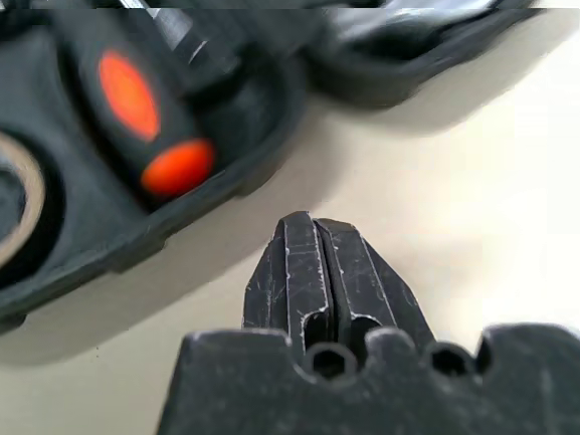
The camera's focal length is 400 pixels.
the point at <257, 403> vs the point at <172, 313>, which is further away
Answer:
The point at <172, 313>
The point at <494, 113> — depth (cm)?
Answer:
14.6 centimeters
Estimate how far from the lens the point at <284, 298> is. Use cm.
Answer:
6.7 centimeters
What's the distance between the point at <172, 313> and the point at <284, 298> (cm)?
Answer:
6.4 centimeters
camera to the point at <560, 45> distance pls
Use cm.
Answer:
15.6 centimeters
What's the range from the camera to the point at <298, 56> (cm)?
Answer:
13.8 centimeters
